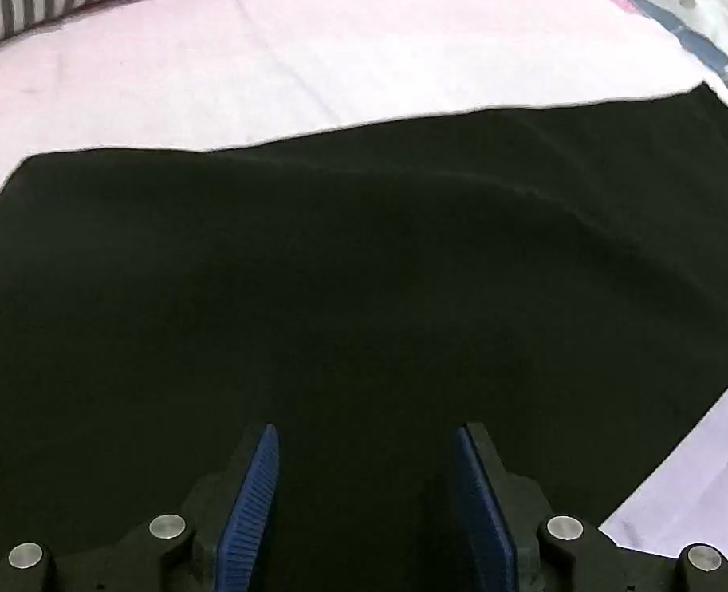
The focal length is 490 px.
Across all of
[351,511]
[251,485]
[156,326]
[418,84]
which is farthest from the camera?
[418,84]

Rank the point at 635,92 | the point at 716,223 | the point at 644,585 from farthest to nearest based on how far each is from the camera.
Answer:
the point at 635,92 > the point at 716,223 > the point at 644,585

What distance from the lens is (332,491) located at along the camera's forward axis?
13.4 centimetres

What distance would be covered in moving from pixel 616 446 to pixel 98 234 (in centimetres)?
20.6

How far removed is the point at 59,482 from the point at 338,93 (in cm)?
24.1

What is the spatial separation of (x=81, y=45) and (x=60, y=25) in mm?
52

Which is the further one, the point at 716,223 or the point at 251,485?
the point at 716,223

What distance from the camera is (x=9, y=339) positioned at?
0.138 meters

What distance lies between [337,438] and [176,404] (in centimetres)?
5.1

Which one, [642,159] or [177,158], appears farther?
[642,159]

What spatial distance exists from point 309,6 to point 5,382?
326 mm

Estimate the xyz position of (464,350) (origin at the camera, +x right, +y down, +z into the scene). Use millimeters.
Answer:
(34, 18, 163)

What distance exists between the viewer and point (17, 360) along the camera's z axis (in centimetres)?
13.6

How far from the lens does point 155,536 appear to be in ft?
0.231

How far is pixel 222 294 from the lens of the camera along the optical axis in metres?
0.161

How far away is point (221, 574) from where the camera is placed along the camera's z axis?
0.219 feet

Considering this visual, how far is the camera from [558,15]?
401 mm

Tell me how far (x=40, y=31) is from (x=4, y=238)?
0.243 metres

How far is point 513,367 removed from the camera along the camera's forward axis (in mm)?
163

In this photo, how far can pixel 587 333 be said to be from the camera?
175mm

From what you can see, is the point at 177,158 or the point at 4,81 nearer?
the point at 177,158

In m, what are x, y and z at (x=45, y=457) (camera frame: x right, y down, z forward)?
(-0.099, 0.050, 0.124)

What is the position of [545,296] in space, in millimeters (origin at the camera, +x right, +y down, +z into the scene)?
(71, 0, 182)
